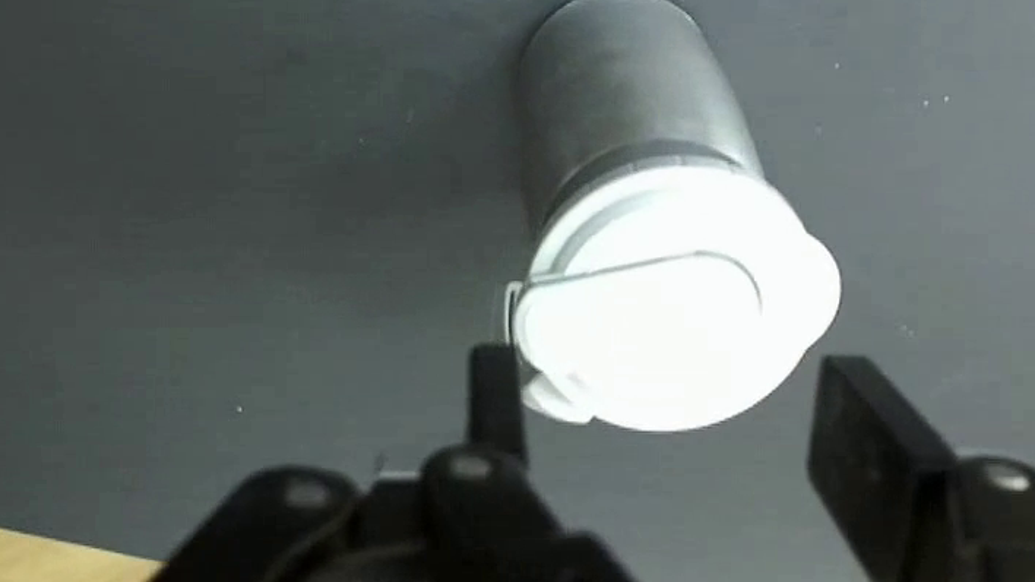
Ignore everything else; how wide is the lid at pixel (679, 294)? Approx. 9.1 centimetres
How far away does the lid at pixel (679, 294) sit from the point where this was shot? Approx. 31.0 centimetres
